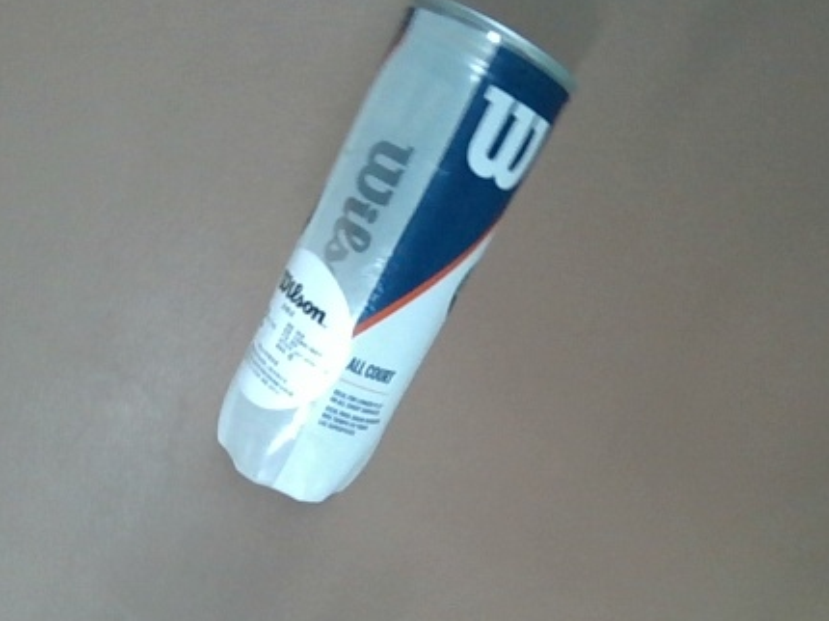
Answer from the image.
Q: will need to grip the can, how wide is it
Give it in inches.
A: 2.7 inches
